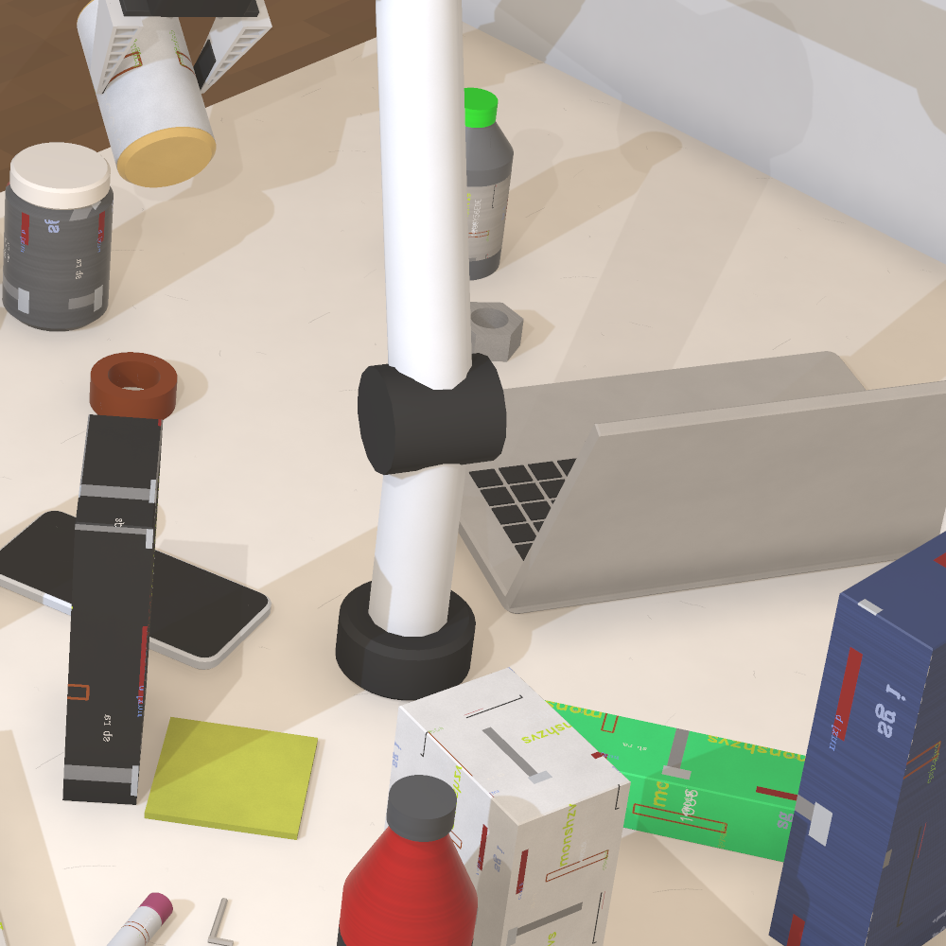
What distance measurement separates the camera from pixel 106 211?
2.06m

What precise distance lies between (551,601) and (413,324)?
0.24 m

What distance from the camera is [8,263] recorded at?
6.801 ft

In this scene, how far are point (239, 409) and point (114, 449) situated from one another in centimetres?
36.5

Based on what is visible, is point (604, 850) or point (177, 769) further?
point (177, 769)

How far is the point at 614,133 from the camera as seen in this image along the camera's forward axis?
238.1 centimetres

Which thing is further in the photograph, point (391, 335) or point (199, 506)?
point (199, 506)

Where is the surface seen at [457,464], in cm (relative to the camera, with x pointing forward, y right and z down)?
(175.6, -0.8, -0.5)

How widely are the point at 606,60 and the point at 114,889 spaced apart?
37.12 inches

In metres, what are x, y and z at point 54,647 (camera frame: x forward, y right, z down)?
(1.829, -0.230, 0.096)

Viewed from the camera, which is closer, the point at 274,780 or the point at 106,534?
the point at 106,534

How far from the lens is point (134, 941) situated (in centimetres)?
162.5

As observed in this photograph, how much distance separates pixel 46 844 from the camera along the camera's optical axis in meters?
1.70

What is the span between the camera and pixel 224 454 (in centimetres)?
199.9

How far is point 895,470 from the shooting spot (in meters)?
1.87

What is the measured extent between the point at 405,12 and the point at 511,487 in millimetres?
389

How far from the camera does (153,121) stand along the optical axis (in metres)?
2.13
